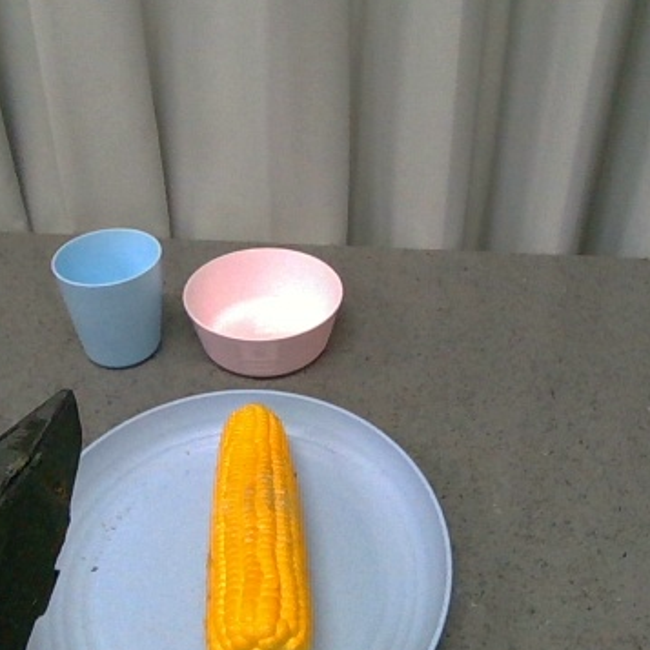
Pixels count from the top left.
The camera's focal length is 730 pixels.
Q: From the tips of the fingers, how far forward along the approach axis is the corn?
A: about 5.6 in
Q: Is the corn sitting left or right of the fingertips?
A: left
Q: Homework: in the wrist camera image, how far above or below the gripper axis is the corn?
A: down by 9.0 in
